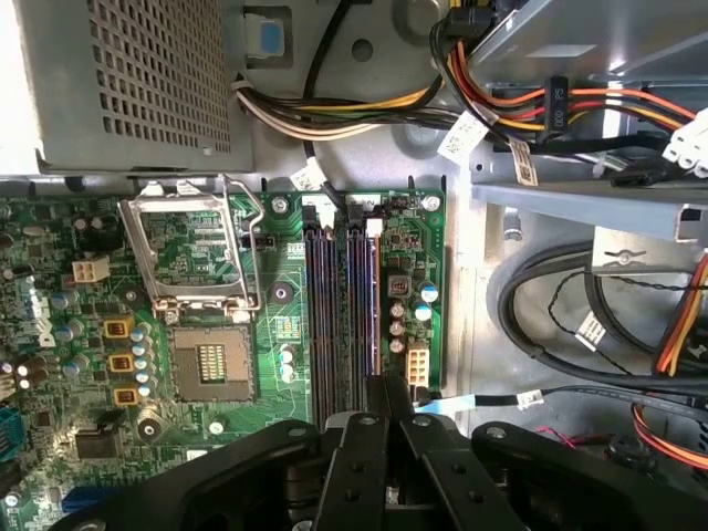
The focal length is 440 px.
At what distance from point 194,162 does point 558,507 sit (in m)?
0.132

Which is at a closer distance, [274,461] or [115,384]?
[274,461]

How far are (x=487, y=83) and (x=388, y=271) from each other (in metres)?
0.095

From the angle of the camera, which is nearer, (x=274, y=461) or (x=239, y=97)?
(x=274, y=461)

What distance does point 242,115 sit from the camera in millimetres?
193

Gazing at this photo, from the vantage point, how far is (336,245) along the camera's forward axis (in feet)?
0.679

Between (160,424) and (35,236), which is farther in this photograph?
(160,424)

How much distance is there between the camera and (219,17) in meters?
0.163

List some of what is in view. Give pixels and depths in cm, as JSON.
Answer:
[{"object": "ram", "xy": [374, 310], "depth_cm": 18.9}, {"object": "open processor socket", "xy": [214, 363], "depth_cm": 22.4}]

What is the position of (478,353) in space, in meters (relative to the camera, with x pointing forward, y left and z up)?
(0.241, -0.068, -0.046)

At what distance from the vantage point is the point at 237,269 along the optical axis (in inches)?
7.87

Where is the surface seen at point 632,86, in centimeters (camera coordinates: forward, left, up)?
(18.3, -11.8, 7.8)

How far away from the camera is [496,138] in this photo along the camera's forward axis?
0.636 ft

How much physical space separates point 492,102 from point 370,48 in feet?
0.223

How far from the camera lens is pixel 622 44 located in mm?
136

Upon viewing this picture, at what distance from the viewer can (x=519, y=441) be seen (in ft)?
0.349

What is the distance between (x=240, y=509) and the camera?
0.314ft

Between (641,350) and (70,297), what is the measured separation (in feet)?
0.904
